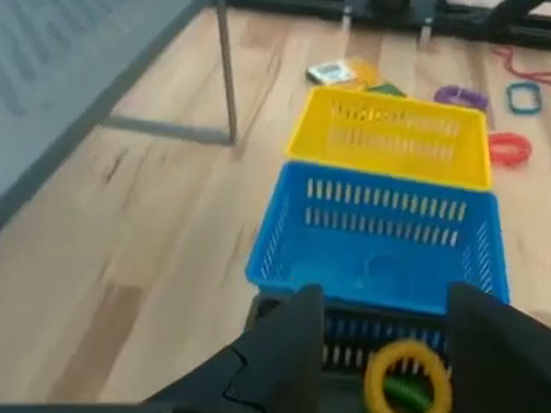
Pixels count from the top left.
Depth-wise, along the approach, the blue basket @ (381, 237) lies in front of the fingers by 257 mm.
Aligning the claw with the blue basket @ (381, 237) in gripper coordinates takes 16 mm to the right and 89 mm down.
